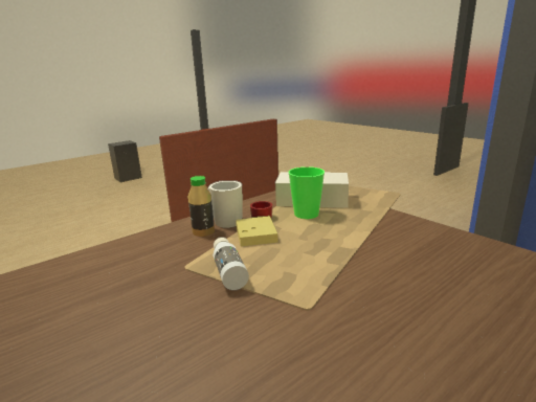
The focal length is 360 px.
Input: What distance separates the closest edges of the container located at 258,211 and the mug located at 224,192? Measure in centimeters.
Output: 1.7 cm
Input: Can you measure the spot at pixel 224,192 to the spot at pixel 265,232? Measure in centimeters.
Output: 13.2 cm
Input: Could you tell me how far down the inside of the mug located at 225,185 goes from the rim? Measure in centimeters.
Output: 8.5 cm
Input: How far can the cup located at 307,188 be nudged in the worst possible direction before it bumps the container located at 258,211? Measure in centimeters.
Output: 4.7 cm
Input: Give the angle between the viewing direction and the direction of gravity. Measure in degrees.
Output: 69°
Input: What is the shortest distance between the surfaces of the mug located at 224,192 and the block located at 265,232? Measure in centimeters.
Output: 1.3 cm
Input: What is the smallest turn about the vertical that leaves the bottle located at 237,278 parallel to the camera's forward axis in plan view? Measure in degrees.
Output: 17°
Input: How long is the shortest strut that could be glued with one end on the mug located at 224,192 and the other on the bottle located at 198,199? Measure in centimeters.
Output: 0.9 cm
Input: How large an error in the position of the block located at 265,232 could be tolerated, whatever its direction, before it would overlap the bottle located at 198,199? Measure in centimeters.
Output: 4.8 cm
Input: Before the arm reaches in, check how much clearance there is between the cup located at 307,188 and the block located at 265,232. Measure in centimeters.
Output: 6.9 cm
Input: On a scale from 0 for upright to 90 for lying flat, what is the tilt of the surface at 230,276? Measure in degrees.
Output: 1°
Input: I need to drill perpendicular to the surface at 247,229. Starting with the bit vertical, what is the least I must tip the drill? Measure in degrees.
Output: 0°
